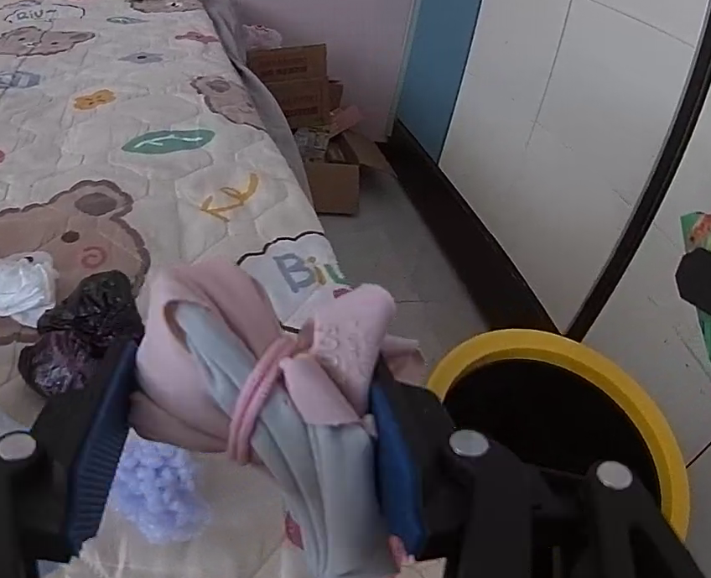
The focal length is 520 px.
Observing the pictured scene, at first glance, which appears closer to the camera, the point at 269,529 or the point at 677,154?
the point at 269,529

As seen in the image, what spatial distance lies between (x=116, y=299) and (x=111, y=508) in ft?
0.382

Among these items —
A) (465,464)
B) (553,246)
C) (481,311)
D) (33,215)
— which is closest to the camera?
(465,464)

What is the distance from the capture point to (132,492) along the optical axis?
0.638 ft

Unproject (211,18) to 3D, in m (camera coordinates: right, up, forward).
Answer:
(-0.323, 0.643, 1.069)

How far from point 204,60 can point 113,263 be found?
0.554m

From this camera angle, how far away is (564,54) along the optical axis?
38.73 inches

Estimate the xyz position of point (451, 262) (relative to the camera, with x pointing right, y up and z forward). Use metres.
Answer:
(0.285, 0.071, 1.510)

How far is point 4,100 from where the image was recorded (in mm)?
550

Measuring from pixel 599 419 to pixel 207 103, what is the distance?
23.96 inches

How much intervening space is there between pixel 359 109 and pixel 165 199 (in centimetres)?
147.4

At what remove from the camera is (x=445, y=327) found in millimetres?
1307

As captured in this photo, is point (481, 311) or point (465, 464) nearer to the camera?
point (465, 464)

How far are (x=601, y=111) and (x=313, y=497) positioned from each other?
3.403ft

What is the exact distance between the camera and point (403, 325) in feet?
4.188

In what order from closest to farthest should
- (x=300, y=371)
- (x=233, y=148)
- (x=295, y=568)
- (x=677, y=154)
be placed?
(x=300, y=371)
(x=295, y=568)
(x=233, y=148)
(x=677, y=154)

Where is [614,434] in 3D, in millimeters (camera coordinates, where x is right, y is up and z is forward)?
(265, -150, 456)

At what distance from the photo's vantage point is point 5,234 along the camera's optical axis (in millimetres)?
353

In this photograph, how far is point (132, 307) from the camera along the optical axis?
10.61 inches

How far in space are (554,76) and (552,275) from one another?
1.427 feet

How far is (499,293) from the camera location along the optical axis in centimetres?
127.8

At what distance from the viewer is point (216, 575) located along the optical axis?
0.715 ft

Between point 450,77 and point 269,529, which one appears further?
point 450,77
